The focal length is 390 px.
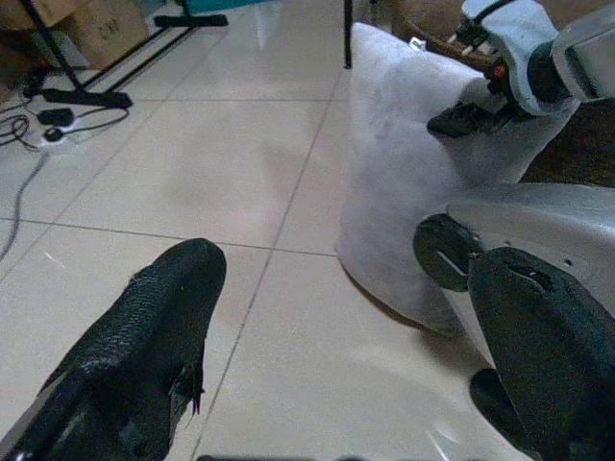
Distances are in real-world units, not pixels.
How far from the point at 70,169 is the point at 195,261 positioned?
1156 mm

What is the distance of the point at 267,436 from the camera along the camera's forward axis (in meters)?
0.540

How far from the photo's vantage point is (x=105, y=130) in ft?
3.801

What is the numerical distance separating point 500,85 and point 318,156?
24.71 inches

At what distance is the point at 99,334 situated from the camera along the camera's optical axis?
0.062m

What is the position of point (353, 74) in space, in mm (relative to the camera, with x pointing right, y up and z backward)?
(51, 196, -496)

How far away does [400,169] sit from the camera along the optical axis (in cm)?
46.0

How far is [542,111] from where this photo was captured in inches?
12.12

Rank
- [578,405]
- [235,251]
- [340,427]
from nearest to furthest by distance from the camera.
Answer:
[578,405] → [340,427] → [235,251]

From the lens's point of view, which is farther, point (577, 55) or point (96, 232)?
point (96, 232)

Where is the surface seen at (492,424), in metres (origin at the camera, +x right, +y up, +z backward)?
(0.240, -0.262, -0.524)

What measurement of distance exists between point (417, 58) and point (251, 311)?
47.4cm

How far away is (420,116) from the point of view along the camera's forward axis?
1.382 feet

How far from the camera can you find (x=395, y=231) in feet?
1.692

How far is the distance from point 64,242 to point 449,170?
0.817 m

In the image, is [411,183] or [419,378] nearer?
[411,183]

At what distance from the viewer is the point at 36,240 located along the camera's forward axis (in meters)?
0.867

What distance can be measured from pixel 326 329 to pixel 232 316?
16.8 centimetres

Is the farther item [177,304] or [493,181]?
[493,181]

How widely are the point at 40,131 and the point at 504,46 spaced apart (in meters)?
1.347

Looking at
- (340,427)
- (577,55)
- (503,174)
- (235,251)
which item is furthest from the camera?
(235,251)

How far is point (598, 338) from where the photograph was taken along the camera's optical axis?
0.209 feet

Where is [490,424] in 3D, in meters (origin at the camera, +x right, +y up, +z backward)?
(0.239, -0.262, -0.527)
